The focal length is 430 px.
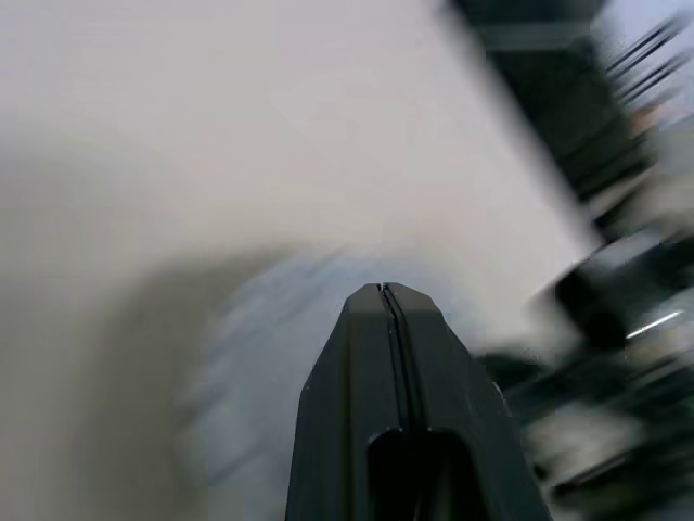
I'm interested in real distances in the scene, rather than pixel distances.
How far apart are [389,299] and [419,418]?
0.03m

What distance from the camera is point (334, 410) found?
0.06 meters

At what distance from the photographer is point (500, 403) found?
2.46 inches

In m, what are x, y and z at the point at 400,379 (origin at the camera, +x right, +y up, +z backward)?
(0.008, -0.017, -0.065)

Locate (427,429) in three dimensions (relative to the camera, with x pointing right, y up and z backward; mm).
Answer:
(10, -22, -56)

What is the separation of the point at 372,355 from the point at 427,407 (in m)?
0.01

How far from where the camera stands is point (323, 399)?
0.06 m

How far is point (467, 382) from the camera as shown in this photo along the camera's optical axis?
64mm

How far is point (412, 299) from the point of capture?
8.3 centimetres

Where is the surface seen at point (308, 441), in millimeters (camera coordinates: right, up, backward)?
(-5, -25, -60)

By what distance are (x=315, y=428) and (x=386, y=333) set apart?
0.02m

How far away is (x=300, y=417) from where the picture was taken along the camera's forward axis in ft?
0.22

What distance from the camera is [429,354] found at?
0.219 ft

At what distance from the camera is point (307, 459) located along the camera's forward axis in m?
0.06

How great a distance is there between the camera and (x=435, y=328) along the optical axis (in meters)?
0.07
